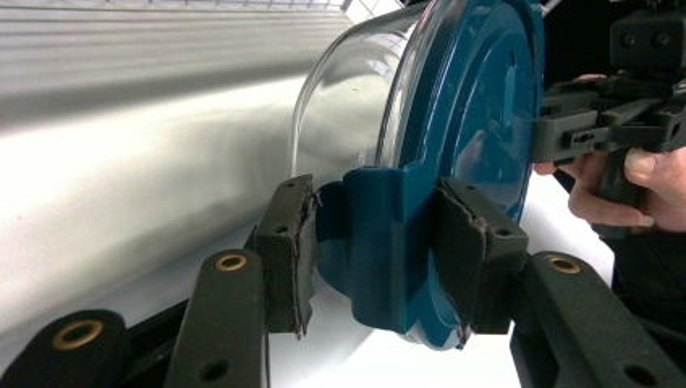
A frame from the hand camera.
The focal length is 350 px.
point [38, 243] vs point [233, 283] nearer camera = point [233, 283]
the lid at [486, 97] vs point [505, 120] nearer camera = lid at [486, 97]
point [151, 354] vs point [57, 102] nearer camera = point [151, 354]
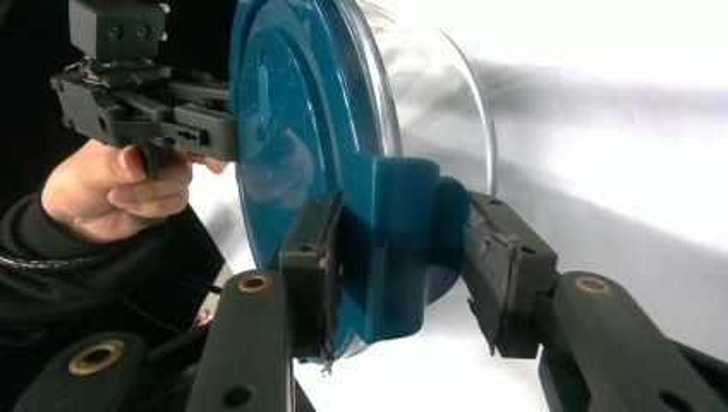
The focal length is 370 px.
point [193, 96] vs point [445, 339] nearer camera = point [445, 339]
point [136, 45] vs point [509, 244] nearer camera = point [509, 244]
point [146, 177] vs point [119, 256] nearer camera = point [146, 177]
